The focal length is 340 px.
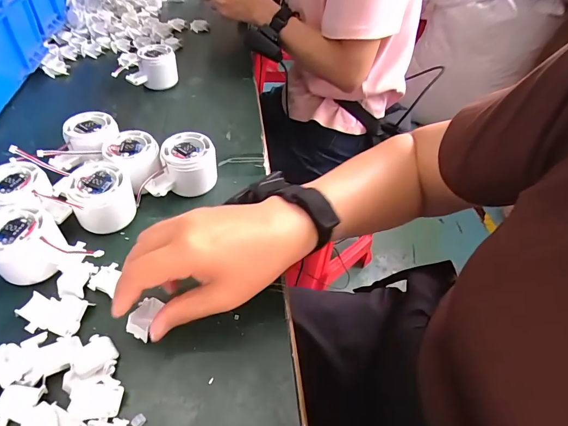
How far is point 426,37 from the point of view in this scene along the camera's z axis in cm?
184.9

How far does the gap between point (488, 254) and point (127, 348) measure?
0.920 ft

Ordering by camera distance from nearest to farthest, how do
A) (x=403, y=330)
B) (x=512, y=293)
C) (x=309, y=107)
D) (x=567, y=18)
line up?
(x=512, y=293)
(x=403, y=330)
(x=309, y=107)
(x=567, y=18)

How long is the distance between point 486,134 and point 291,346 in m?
0.221

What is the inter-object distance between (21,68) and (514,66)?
5.969 ft

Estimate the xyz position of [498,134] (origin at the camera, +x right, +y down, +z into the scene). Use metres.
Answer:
(0.150, -0.056, 0.258)

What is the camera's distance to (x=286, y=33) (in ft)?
1.899

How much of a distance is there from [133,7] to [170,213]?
0.597 meters

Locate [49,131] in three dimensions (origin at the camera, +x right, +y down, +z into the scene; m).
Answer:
(-0.325, -0.113, 0.437)

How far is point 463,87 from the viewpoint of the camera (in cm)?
159.9

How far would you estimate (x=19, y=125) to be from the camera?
44.1cm

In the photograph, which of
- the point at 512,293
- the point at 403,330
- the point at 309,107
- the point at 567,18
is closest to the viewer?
the point at 512,293

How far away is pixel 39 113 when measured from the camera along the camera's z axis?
0.468 meters

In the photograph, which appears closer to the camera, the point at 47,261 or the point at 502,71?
the point at 47,261

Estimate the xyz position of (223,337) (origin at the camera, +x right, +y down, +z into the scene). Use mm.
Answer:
(-50, 102, 274)

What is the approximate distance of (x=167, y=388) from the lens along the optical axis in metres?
0.245

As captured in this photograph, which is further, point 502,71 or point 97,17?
point 502,71

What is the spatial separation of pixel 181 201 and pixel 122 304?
0.518ft

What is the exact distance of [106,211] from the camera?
303 millimetres

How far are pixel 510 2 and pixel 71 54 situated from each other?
194.8cm

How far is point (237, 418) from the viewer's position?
23.9 cm

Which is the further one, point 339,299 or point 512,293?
point 339,299

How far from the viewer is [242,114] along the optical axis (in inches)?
19.78
